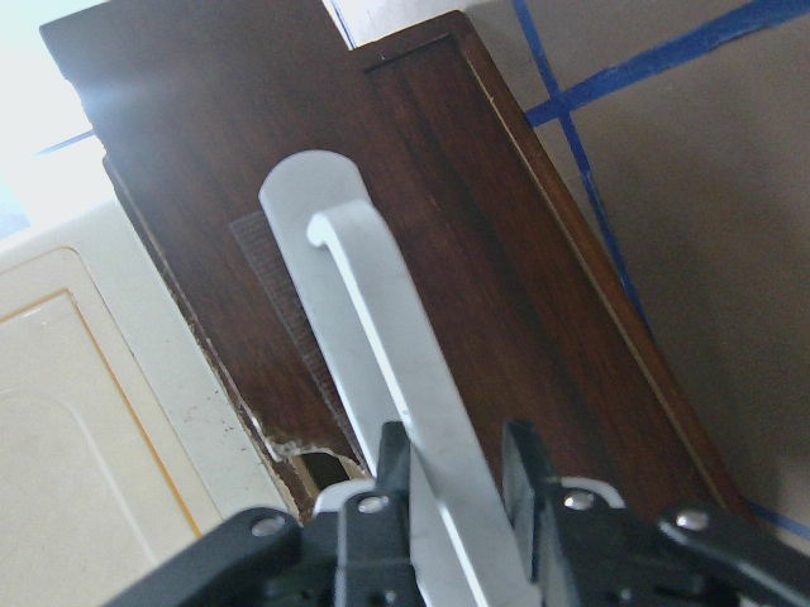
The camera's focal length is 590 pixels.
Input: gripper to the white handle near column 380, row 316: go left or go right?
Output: left
